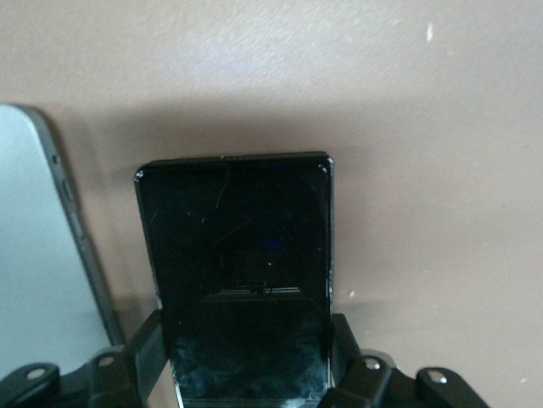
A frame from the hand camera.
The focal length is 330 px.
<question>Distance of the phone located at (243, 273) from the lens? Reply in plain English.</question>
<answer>Looks like 4.9 in.</answer>
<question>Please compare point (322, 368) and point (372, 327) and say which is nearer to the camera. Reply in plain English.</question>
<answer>Point (322, 368) is closest.</answer>
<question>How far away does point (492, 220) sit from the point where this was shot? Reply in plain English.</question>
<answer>I'd say 5.5 in.</answer>
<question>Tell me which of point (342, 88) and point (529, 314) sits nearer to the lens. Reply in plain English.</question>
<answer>Going with point (342, 88).</answer>
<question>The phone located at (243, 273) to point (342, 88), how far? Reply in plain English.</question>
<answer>Roughly 3.1 in.</answer>
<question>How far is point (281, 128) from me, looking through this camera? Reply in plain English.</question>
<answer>Close to 5.0 in.</answer>
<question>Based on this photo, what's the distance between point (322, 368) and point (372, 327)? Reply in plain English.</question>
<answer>Looks like 1.4 in.</answer>
